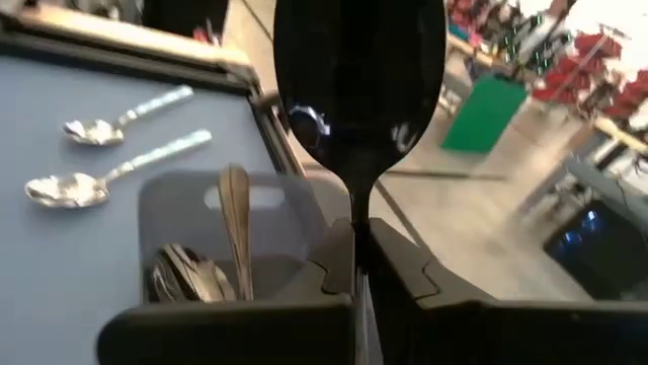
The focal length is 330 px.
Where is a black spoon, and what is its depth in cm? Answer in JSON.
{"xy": [360, 49], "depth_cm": 9.2}
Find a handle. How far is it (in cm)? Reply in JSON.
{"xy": [180, 92], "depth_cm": 41.9}
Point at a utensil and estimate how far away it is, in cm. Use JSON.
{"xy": [239, 207], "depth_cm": 17.9}
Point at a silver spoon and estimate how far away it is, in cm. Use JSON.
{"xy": [75, 191], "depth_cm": 24.9}
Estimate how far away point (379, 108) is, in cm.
9.7
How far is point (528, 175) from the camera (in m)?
3.224
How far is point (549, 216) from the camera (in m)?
2.651
